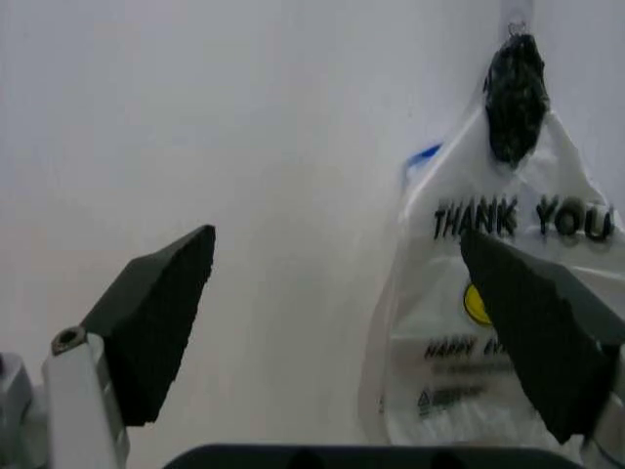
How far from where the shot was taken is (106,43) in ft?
1.331

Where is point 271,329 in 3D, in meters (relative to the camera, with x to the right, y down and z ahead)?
(-0.058, 0.107, 0.478)

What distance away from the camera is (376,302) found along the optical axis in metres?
0.472

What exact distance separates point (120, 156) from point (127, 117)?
41 millimetres

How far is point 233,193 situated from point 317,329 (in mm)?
194

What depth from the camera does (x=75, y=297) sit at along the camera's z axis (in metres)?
0.465

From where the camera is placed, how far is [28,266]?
1.493ft

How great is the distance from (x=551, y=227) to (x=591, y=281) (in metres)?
0.070

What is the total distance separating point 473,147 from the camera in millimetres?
398

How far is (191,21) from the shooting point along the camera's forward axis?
0.403 m

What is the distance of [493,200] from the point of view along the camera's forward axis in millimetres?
424

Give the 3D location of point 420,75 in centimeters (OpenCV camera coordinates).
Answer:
(14.5, -15.7, 41.9)

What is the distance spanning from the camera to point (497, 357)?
446mm

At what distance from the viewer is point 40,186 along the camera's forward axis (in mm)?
436

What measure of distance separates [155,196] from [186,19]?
180 mm

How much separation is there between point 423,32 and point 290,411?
453 millimetres

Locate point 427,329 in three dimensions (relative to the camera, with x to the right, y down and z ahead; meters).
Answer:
(0.155, 0.095, 0.422)

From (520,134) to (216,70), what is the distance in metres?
0.398

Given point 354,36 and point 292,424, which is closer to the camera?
point 354,36

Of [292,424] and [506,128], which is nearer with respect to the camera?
[506,128]
